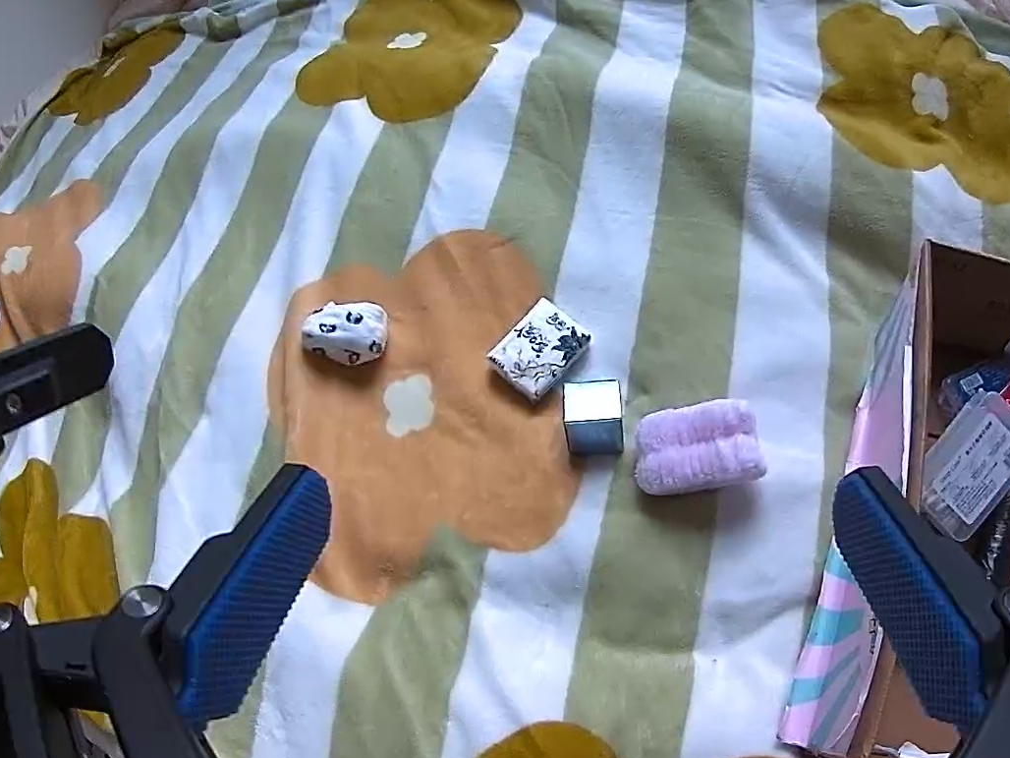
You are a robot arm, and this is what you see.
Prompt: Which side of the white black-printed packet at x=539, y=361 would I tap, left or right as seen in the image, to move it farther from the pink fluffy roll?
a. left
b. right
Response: b.

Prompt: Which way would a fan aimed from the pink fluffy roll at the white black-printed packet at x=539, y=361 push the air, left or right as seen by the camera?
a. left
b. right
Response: a.

